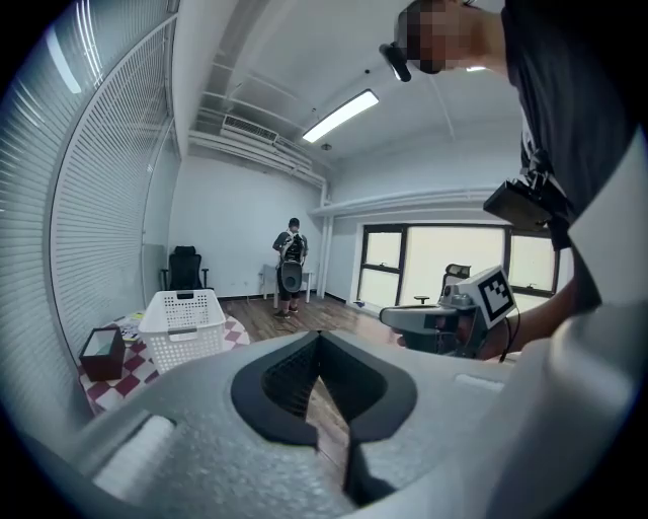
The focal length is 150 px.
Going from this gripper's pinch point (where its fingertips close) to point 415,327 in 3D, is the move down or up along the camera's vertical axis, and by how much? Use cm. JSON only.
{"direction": "down", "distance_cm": 4.2}

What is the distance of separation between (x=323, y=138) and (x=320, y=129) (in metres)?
0.952

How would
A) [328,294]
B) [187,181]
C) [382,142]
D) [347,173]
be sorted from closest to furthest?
[187,181], [382,142], [347,173], [328,294]

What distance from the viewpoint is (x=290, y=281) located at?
235.5 centimetres

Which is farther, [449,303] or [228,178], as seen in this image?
[228,178]

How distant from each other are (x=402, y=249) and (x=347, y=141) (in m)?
2.380

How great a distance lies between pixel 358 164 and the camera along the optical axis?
9.817ft

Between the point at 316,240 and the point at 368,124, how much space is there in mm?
2762

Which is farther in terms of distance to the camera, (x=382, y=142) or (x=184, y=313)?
(x=382, y=142)

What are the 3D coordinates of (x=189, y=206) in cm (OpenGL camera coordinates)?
(-223.0, 86.8, -205.9)

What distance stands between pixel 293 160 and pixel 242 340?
3105 millimetres

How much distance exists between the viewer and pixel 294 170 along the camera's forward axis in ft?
9.520

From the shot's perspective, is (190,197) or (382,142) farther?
(382,142)

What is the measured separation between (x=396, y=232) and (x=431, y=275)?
1048 millimetres

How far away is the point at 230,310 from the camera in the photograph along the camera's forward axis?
7.609 ft

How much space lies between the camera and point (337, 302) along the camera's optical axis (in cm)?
345.2

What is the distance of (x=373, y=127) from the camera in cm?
208.8

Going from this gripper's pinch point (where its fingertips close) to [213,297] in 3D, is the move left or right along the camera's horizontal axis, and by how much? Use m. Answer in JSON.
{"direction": "left", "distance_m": 0.479}

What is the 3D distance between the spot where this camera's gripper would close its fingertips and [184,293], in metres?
0.795

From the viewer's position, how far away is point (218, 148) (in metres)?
1.958

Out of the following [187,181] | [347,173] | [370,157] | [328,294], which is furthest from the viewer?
[328,294]

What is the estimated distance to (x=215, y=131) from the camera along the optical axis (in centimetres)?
188.6

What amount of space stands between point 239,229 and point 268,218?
0.651 meters

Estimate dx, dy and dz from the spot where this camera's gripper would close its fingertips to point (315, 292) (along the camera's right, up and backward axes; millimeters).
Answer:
(-151, -868, -3803)

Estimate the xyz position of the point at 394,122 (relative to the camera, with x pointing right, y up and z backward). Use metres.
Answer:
(1.201, 2.210, -1.865)

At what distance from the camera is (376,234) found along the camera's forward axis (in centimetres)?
317.7

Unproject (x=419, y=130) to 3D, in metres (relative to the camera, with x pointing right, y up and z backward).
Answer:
(1.678, 2.159, -1.871)
